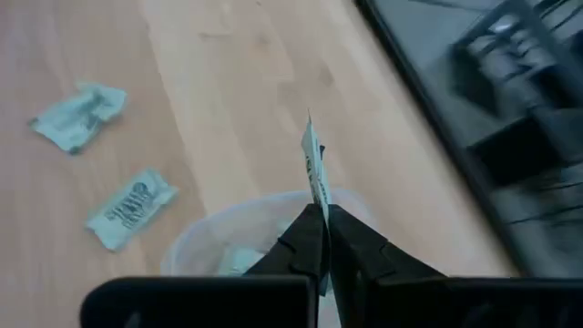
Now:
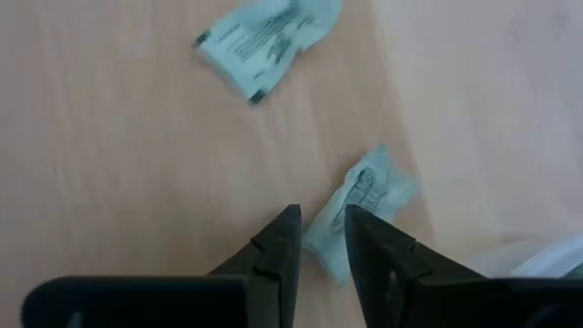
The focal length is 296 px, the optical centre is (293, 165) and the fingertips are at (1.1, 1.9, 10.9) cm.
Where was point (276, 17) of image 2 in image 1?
[85, 105]
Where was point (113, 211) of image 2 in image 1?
out of view
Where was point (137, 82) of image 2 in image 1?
out of view
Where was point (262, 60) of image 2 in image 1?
[77, 129]
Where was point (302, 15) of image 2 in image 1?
[103, 101]
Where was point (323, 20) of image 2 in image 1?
[116, 103]
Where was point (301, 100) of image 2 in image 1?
[106, 148]
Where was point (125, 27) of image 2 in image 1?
out of view
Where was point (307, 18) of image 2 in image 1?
[106, 103]
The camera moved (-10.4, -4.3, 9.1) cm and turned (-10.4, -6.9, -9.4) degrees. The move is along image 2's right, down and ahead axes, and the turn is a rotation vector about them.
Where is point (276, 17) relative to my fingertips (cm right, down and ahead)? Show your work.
Same point in image 1: (85, 105)
Lens distortion: small
Corrected for the turn = (85, 105) rotated by (10.4, 6.9, 9.4) degrees = (140, 22)
Shift in x = 140 - 276 = -136 px
Pixels from centre = 140 - 293 = -153 px
Depth = (focal length · move right - pixels from centre · move ahead) / shift = (296 · (-10.4) - (-153) · 9.1) / (-136) = (-3078.4 - (-1392.3)) / (-136) = -1686.1 / (-136) = 12.4 cm
Right of the camera = (x - centre x) · depth / focal length = (276 - 293) · 12.4 / 296 = -0.7 cm
Down from the camera = (y - centre y) · depth / focal length = (17 - 165) · 12.4 / 296 = -6.2 cm
Offset = (right, down, depth) - fingertips = (-0.7, -6.2, 12.4) - (1.1, 1.9, 10.9) = (-1.8, -8.1, 1.5) cm
Would closing now pinch that exact spot? no
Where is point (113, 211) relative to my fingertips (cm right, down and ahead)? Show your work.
Same point in image 1: out of view, so can't triangulate
Estimated depth ≈ 9.1 cm
Right of the camera = (x - centre x) · depth / focal length = (113 - 293) · 9.1 / 296 = -5.5 cm
Down from the camera = (y - centre y) · depth / focal length = (211 - 165) · 9.1 / 296 = 1.4 cm
Offset = (right, down, depth) - fingertips = (-5.5, 1.4, 9.1) - (1.1, 1.9, 10.9) = (-6.6, -0.5, -1.8) cm
Would closing now pinch that exact spot? no
